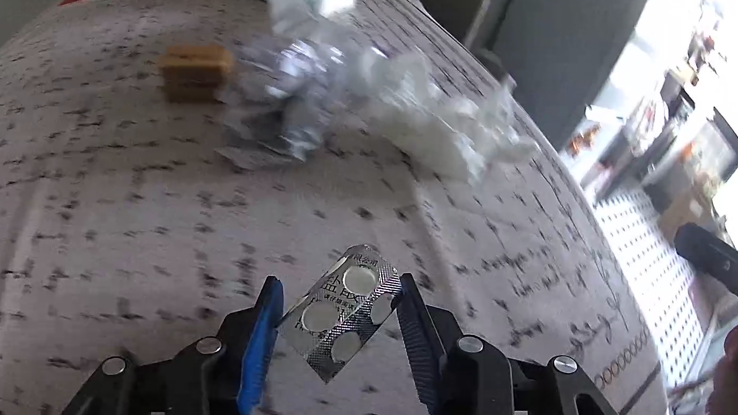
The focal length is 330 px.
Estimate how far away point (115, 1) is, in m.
0.338
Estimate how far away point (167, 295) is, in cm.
12.4
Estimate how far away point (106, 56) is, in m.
0.234
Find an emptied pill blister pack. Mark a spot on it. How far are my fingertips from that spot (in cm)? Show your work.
Where the fingertips would meet: at (336, 287), depth ≈ 13.1 cm
Emptied pill blister pack: at (342, 311), depth ≈ 9.7 cm
Forward = object depth - fingertip depth = 9.7 - 13.1 = -3.4 cm
Right of the fingertips ≈ 0.2 cm
Down from the fingertips ≈ -0.1 cm
Straight-line distance = sqrt(forward^2 + right^2 + down^2) = sqrt((-3.4)^2 + 0.2^2 + (-0.1)^2) = 3.4 cm
